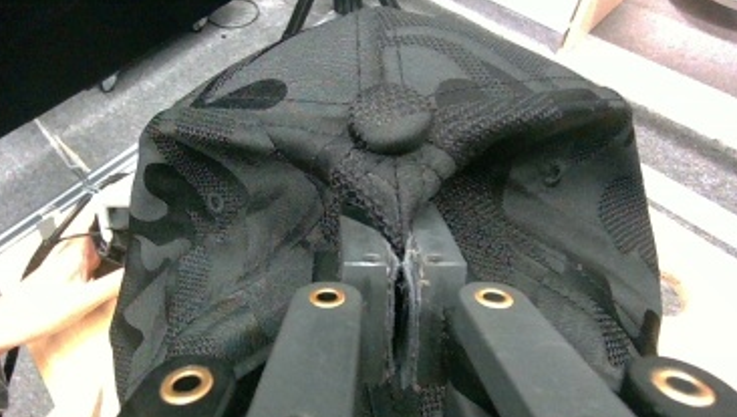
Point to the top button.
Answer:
(389,117)

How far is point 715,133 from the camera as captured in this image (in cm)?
130.3

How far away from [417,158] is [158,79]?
5.592 ft

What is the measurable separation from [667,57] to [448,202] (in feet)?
5.69

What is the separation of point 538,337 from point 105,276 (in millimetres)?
429

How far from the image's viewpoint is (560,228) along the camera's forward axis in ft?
0.43

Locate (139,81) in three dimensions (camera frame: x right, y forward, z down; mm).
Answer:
(-836, 1544, -465)

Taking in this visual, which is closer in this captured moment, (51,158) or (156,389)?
(156,389)

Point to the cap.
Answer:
(383,148)

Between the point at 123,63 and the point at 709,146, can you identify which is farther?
the point at 123,63

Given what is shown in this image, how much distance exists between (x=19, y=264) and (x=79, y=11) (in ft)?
3.66

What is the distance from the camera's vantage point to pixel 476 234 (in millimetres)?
122

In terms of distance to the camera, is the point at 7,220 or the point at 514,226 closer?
the point at 514,226

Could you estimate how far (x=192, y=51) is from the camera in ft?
5.31

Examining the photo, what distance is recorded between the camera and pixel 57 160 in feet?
4.51

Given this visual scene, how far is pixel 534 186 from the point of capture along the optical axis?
0.13m

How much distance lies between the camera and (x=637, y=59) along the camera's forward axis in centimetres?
147.3

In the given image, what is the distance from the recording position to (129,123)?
4.714 feet

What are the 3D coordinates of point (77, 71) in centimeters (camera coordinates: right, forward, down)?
(-95.5, 137.0, -45.0)
